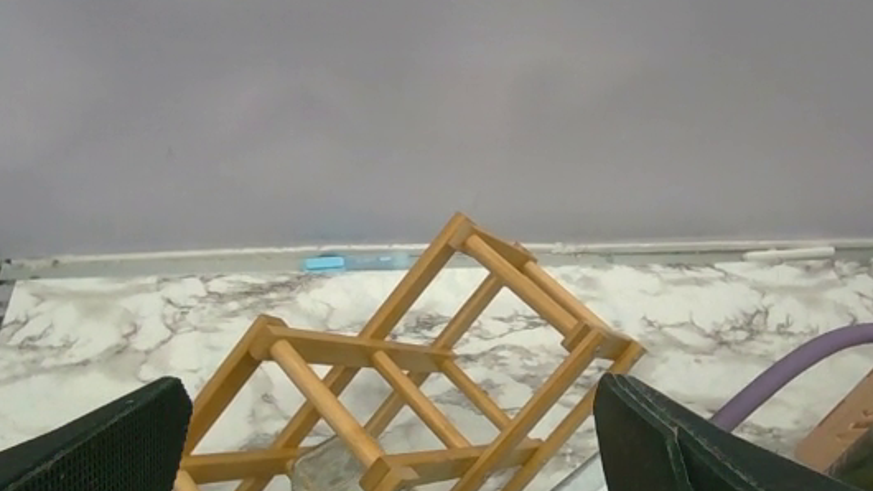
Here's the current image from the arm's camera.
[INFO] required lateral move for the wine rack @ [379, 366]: Left.
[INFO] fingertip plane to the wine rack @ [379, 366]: 20.0 cm.
